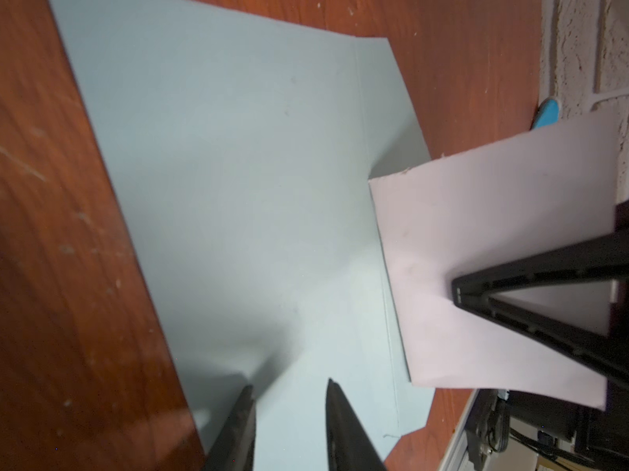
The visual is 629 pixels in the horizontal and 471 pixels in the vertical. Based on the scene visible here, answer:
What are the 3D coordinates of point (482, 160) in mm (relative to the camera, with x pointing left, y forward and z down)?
(-70, 120, -29)

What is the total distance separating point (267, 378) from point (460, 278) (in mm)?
104

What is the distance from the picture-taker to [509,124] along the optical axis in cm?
33.0

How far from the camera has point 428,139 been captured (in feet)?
0.626

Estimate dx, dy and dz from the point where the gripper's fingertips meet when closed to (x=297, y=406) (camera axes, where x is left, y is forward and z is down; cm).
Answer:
(-0.1, 2.3, 1.7)

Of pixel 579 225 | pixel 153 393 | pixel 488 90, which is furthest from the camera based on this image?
pixel 488 90

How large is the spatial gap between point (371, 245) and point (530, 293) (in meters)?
0.072

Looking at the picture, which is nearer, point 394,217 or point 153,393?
point 153,393

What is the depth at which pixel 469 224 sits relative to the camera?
0.427 ft

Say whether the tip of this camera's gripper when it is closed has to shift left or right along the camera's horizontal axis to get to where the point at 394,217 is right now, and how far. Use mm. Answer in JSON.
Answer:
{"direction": "right", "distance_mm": 50}

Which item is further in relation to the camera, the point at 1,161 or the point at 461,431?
the point at 461,431

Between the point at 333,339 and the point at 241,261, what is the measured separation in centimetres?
6.4

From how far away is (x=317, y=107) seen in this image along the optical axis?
116mm

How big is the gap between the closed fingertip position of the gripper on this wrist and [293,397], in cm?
2.4

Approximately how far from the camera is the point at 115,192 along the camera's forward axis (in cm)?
6.7

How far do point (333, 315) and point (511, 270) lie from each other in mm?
79

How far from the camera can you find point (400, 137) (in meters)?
0.164

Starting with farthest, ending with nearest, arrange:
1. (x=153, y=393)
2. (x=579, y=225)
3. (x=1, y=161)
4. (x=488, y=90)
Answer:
(x=488, y=90), (x=579, y=225), (x=153, y=393), (x=1, y=161)

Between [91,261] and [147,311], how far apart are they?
1.9cm

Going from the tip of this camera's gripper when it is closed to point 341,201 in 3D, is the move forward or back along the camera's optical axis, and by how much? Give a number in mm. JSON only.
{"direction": "forward", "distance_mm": 37}

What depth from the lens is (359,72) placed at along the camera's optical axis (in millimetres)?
135

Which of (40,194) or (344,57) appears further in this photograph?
(344,57)

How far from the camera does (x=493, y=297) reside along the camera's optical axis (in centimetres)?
13.5

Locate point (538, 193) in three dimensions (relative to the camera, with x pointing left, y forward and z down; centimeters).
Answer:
(-8.9, 11.6, -1.6)

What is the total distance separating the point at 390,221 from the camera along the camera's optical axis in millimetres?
146

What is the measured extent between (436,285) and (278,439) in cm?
10.5

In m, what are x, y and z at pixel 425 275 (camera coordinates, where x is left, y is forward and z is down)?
(-0.059, 0.149, 0.021)
